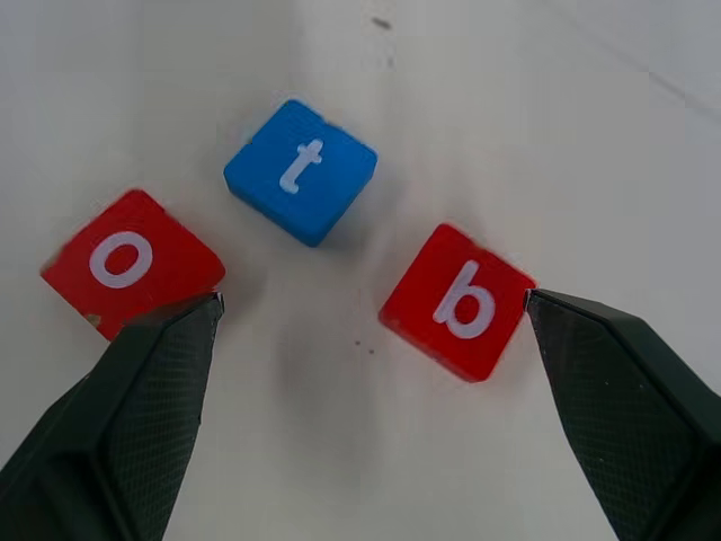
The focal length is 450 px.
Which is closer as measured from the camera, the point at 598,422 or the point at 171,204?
the point at 598,422

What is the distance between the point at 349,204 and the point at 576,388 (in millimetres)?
75

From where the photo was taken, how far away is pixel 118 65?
0.144 m

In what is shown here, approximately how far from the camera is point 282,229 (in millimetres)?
134

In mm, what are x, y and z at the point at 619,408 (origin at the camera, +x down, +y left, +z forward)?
(22, -42, 69)

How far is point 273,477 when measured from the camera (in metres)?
0.115

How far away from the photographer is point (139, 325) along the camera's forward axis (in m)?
0.074

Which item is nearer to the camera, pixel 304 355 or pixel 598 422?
pixel 598 422

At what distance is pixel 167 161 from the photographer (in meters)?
0.136

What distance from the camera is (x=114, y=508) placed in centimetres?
5.7

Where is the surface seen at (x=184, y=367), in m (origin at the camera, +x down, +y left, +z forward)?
(0.017, 0.030, 0.078)

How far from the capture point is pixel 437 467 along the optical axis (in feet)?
0.390

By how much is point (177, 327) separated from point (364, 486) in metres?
0.070

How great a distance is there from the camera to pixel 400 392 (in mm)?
126

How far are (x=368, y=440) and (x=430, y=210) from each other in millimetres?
73

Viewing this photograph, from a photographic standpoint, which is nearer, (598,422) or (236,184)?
(598,422)

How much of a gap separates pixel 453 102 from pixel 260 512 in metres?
0.143

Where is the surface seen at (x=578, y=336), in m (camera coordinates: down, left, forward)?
(0.012, -0.041, 0.081)

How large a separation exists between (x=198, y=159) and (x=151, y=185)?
0.016 meters

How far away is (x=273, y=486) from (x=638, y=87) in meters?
0.192

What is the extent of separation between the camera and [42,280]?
11.9 centimetres
